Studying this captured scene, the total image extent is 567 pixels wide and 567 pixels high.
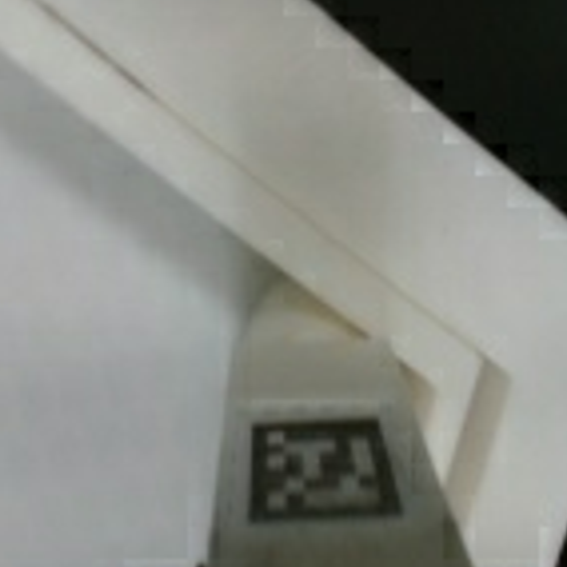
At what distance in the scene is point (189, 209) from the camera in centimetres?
14.3

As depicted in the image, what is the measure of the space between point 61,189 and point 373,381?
0.079 metres

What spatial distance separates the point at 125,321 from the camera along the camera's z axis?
0.146 metres

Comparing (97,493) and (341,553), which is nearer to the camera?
(341,553)

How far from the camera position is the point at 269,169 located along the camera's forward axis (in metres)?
0.116

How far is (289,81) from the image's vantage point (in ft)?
0.372

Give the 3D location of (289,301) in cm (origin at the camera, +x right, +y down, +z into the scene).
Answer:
(0.1, 0.2, 12.1)

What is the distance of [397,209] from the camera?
118 millimetres

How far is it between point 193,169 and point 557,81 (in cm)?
8.6

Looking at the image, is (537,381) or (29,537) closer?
(537,381)

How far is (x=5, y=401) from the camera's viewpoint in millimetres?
147

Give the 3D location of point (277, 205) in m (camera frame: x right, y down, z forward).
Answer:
(-0.001, -0.008, 0.117)

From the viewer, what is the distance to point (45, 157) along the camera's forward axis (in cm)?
14.0

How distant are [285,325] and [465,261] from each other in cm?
3.5

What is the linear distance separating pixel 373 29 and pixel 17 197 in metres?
0.082

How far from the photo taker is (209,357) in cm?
14.8

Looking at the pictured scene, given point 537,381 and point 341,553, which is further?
point 537,381

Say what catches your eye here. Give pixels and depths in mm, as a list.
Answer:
- leg (333, 497): 75 mm
